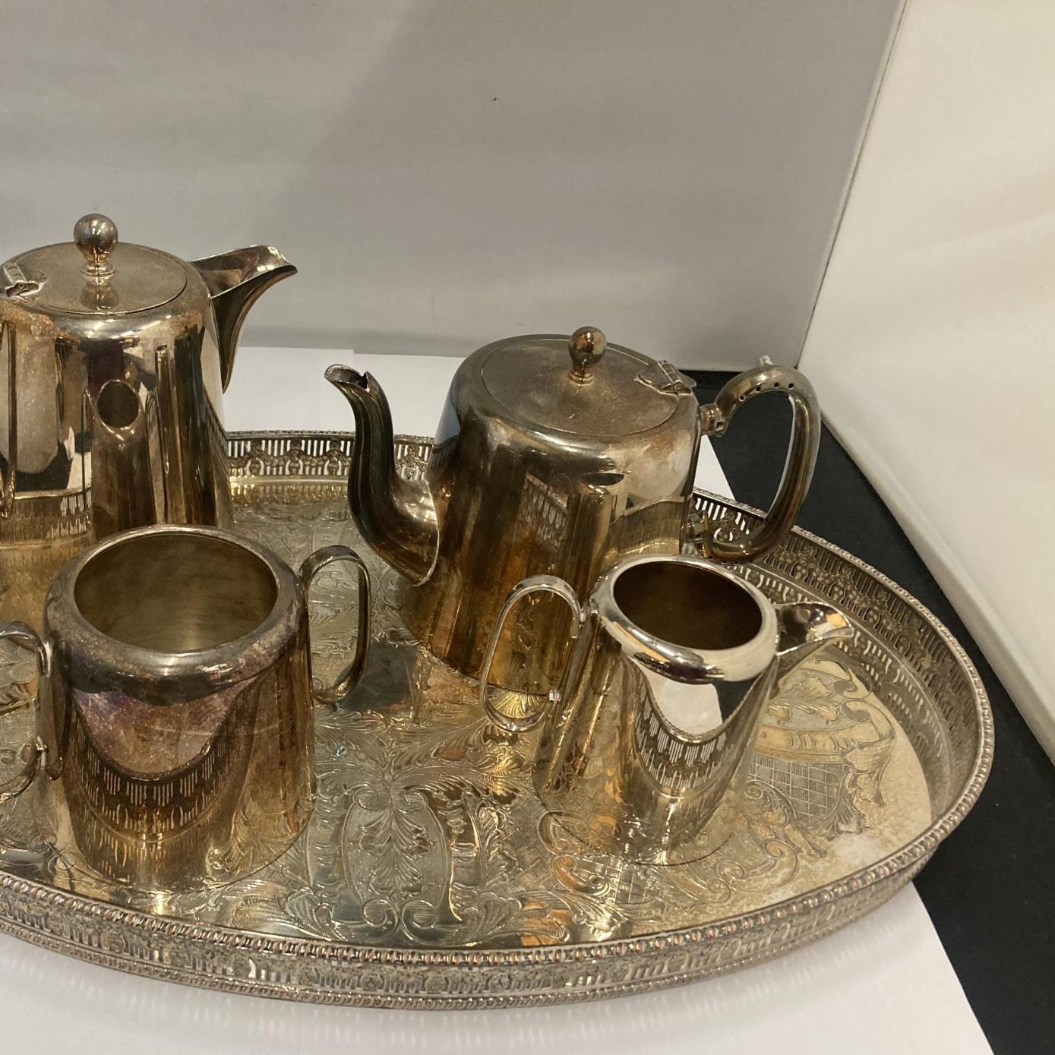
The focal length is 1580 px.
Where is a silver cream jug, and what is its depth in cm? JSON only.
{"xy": [661, 702], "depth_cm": 58.0}
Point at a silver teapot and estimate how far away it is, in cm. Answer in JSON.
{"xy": [550, 484], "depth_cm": 62.7}
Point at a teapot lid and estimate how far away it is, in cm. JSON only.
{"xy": [580, 383], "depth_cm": 64.8}
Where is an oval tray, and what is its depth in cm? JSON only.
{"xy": [393, 784], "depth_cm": 65.0}
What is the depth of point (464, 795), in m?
0.648
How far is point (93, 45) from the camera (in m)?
0.878
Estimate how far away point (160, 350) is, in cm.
62.6
